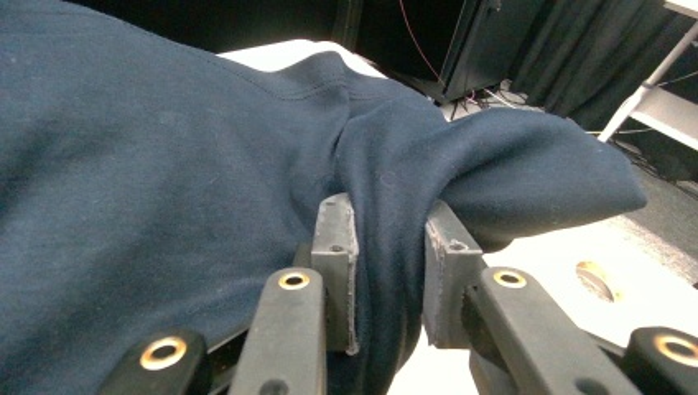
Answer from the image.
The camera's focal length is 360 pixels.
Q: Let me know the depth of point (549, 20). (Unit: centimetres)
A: About 182.2 cm from the camera.
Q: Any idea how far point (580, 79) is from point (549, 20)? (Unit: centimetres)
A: roughly 34.7 cm
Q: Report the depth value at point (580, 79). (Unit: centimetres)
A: It's about 178.4 cm away.
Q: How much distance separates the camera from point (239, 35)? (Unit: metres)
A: It's about 1.308 m away.
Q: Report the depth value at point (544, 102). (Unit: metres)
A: It's about 2.019 m away.
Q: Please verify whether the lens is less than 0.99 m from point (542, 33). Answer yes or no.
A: No.
